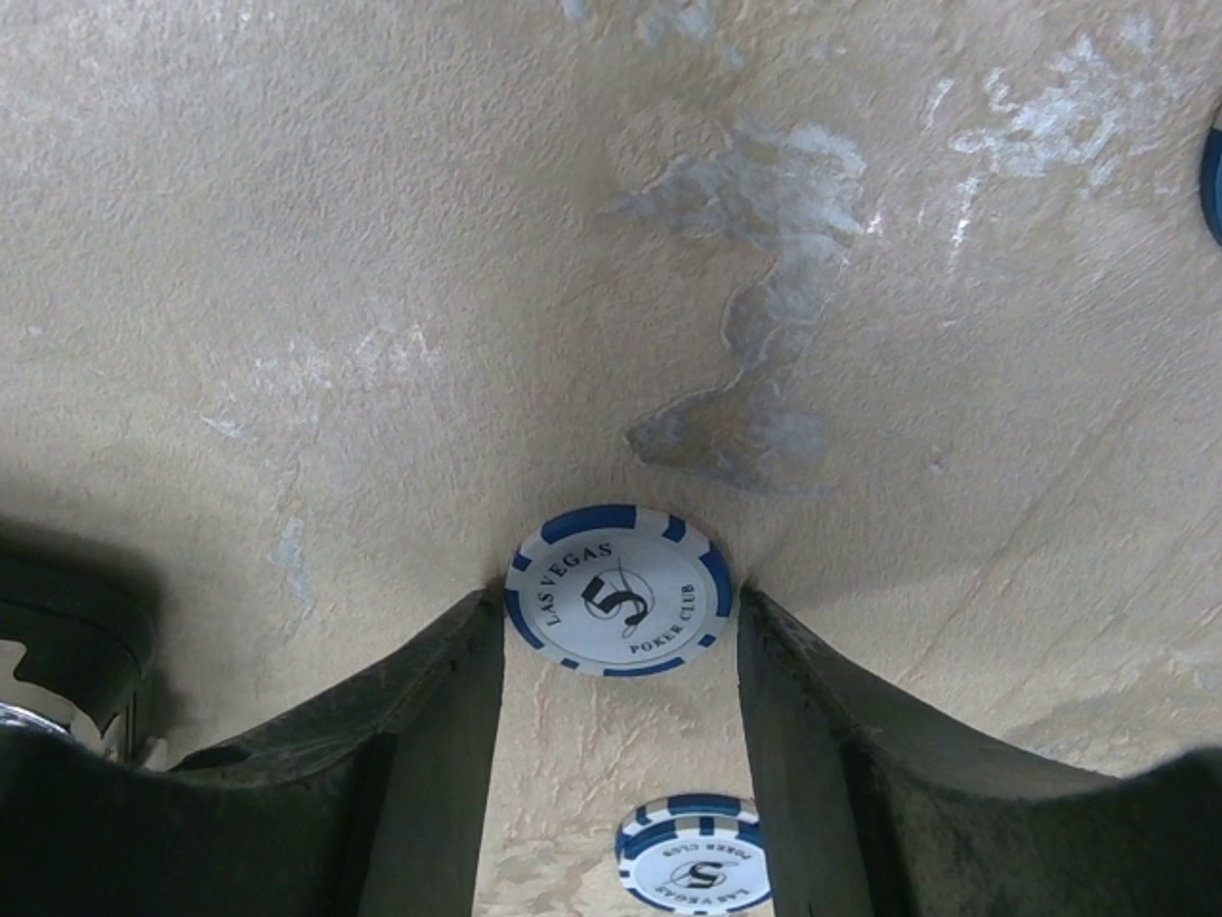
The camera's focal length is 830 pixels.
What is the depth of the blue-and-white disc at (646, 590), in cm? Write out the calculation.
True span ≈ 3.9 cm
Endpoints: (506, 590), (730, 590)
Span in the image = 730 − 506 = 224 px
Depth = focal length × true span ÷ span in the image = 830 × 3.9 ÷ 224 = 14.5 cm
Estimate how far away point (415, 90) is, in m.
0.100
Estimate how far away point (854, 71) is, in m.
0.098
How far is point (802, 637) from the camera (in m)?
0.115
